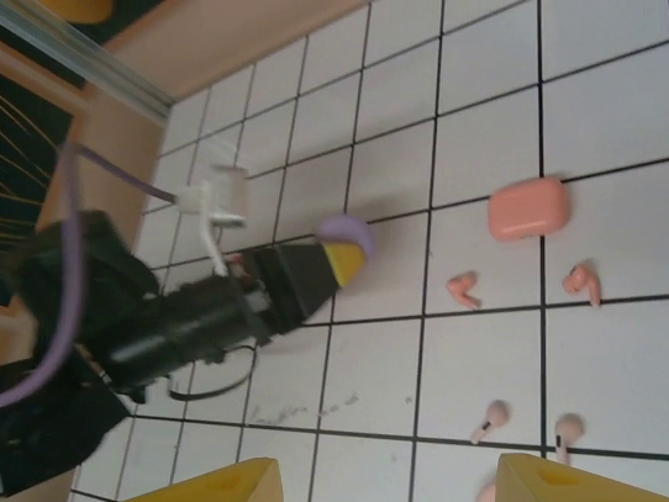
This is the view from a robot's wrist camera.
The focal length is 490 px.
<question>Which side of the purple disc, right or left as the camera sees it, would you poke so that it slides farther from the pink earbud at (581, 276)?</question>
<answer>right</answer>
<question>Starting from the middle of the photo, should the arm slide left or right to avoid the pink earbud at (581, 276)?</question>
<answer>left</answer>
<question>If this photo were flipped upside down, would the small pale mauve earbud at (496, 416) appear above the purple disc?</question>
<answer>yes</answer>
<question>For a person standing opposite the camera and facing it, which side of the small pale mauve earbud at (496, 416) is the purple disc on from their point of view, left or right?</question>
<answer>right</answer>
